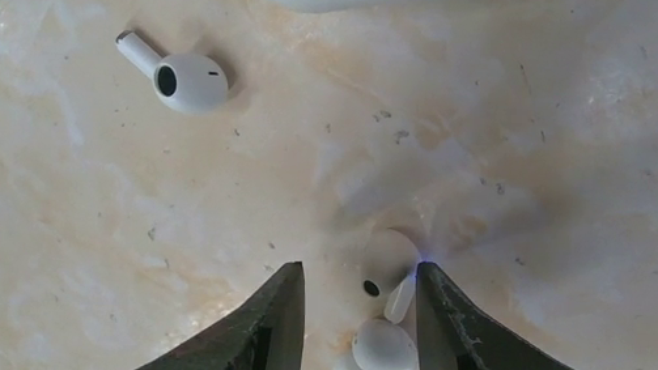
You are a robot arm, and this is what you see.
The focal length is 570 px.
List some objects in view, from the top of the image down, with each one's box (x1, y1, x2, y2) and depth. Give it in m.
- white wireless earbud: [116, 30, 229, 114], 0.133 m
- white wireless earbud: [361, 229, 419, 324], 0.160 m

